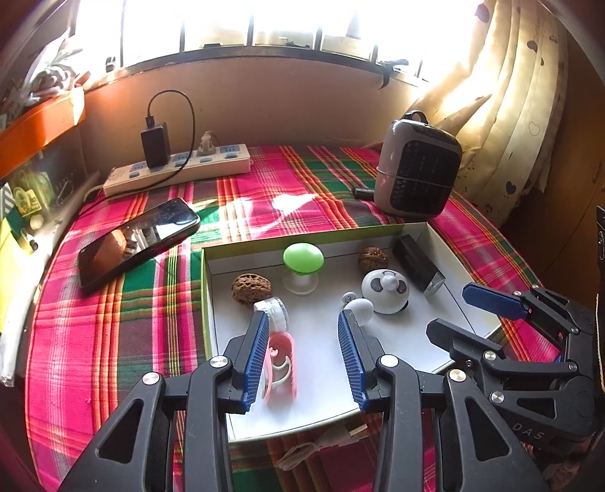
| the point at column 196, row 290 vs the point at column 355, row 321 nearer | point at column 355, row 321 |
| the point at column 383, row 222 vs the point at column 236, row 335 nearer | point at column 236, row 335 |
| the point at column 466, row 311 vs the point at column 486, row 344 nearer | point at column 486, row 344 |
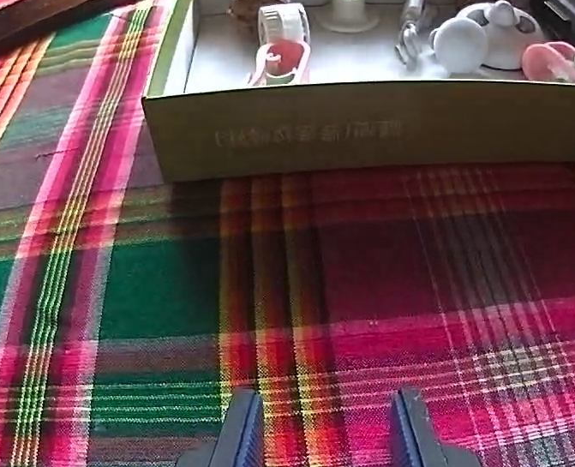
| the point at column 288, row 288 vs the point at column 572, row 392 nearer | point at column 572, row 392 |
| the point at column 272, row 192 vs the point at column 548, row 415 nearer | point at column 548, row 415 |
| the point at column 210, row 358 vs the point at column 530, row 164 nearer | point at column 210, row 358 |
